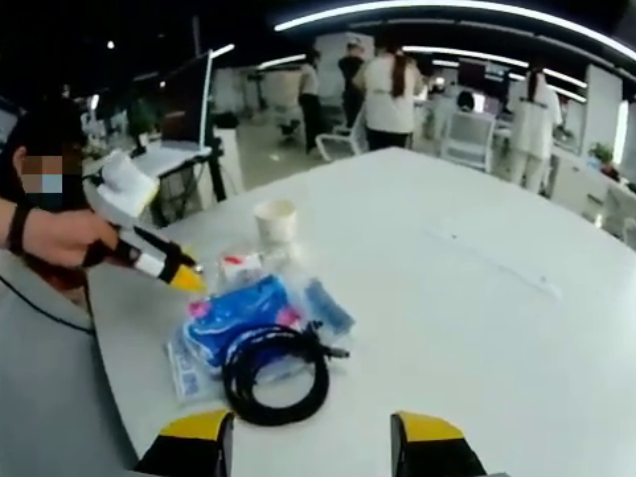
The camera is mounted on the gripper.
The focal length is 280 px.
Q: What's the distance from my viewpoint to point x=351, y=171? Measure in cm. Answer in JSON.
A: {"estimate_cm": 84.9}
Q: Quick one: point x=349, y=196 nearer the lens than point x=505, y=312? Answer in JSON.
A: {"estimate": false}
Q: Point x=234, y=79 is how far from the camera? Measure in cm. Answer in JSON.
A: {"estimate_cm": 427.2}
Q: How far is it from point x=234, y=79 over to point x=349, y=196? Measure in cm. Answer in JSON.
A: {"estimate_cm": 478.9}
Q: Point x=298, y=126 — depth? Measure in cm. Answer in JSON.
A: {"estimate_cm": 424.8}
